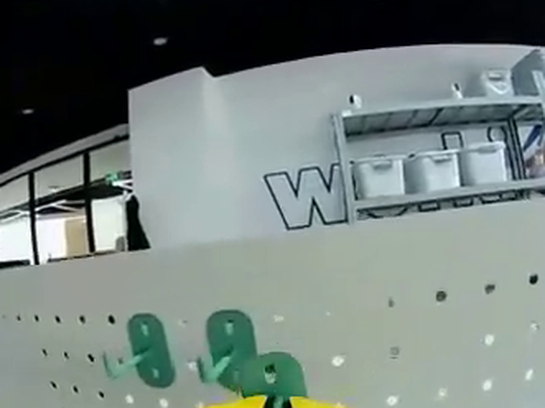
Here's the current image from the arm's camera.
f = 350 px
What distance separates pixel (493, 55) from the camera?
Around 2399 millimetres.

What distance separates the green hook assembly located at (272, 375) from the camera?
Around 121 millimetres.

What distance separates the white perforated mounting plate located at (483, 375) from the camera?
Around 135 millimetres.

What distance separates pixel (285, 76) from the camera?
Around 2723 millimetres.

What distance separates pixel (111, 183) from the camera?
Around 3691 millimetres.

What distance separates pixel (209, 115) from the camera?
Around 2721 millimetres.

